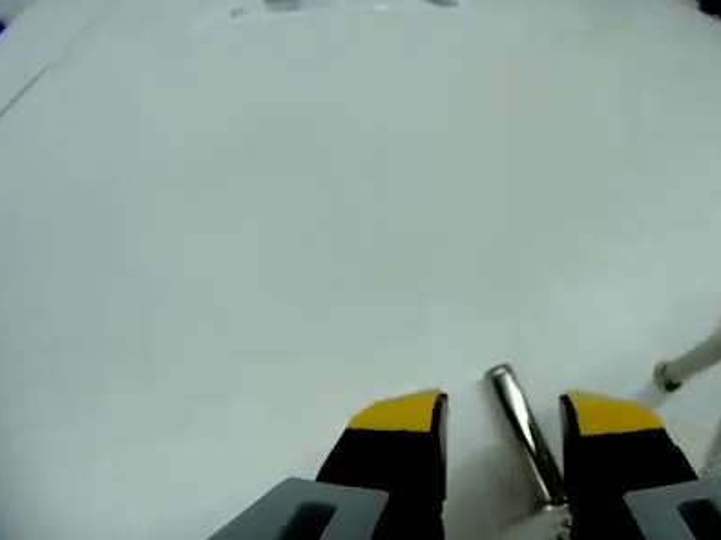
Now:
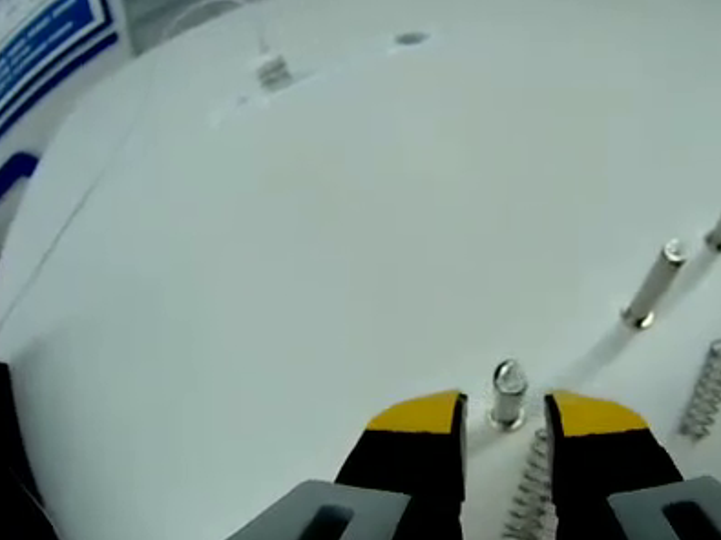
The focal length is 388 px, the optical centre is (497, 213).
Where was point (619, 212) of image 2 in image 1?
[654, 256]
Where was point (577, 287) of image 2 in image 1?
[614, 333]
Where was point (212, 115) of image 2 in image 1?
[201, 20]
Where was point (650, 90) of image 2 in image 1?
[679, 131]
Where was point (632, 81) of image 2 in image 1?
[663, 116]
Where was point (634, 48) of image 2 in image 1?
[663, 82]
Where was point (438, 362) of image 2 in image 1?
[459, 404]
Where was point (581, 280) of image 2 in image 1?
[618, 326]
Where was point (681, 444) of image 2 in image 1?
hidden
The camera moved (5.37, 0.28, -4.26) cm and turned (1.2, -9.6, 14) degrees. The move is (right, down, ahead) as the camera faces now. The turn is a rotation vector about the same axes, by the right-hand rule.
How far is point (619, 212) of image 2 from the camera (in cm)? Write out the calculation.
Match in image 1: (654, 256)
Lens distortion: too large to triangulate
Estimated depth ≈ 24.0 cm
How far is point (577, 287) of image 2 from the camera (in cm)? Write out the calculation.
Match in image 1: (614, 333)
Lens distortion: too large to triangulate
Estimated depth ≈ 20.3 cm
